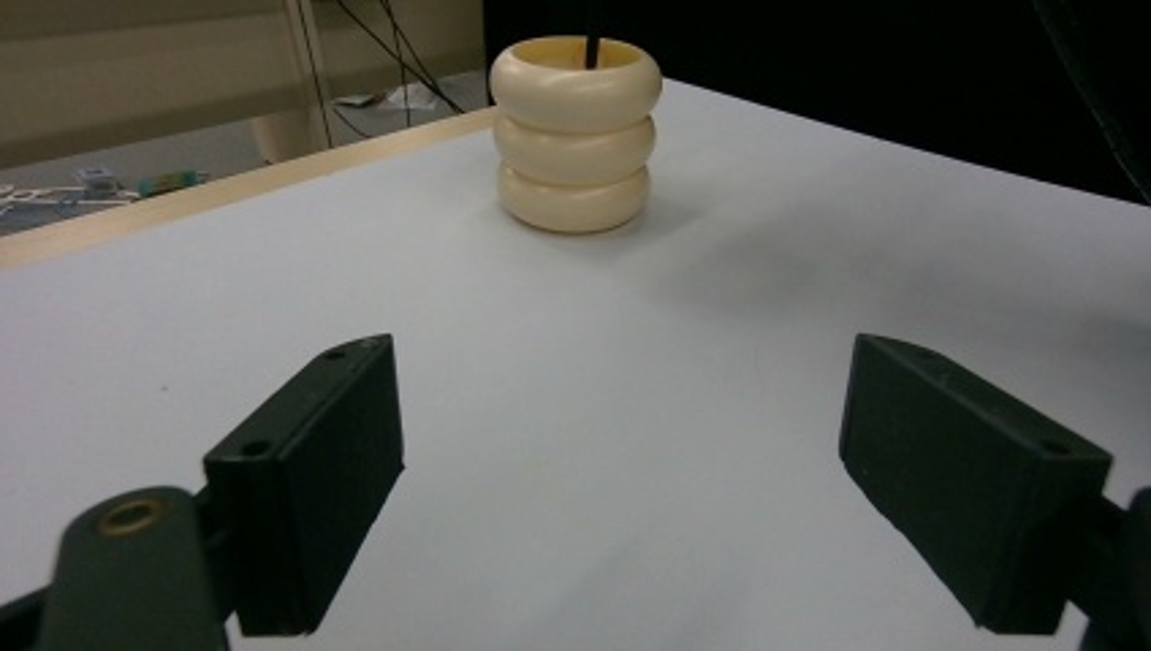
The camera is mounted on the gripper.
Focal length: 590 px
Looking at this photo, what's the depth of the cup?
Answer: 33.0 centimetres
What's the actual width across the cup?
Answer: 9.7 centimetres
